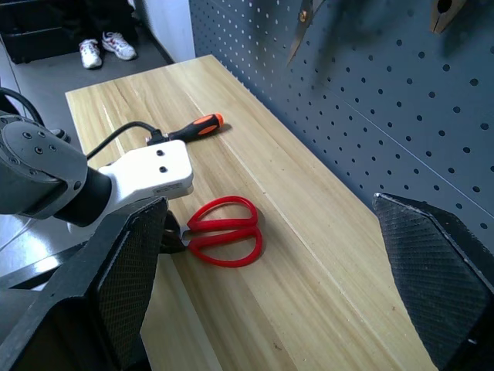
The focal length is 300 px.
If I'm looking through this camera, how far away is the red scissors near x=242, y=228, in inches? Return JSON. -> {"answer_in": 14.0}
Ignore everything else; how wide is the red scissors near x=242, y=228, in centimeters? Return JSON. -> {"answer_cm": 8.8}
